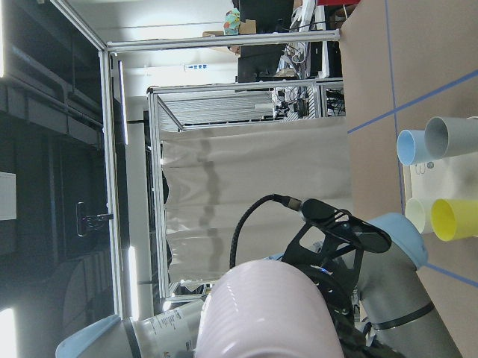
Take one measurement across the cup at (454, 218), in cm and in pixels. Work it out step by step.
True size ≈ 6.8 cm
Edges: (454, 199), (454, 239)
Apparent size = 239 - 199 = 40 px
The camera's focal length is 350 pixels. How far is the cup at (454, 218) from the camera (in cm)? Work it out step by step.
Depth = focal length × true size / apparent size = 350 × 6.8 / 40 = 59.5 cm
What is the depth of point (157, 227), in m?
1.878
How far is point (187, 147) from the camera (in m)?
1.917
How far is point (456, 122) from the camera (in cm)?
59.6
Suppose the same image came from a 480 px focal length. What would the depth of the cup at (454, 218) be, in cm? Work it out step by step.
Depth = focal length × true size / apparent size = 480 × 6.8 / 40 = 81.6 cm
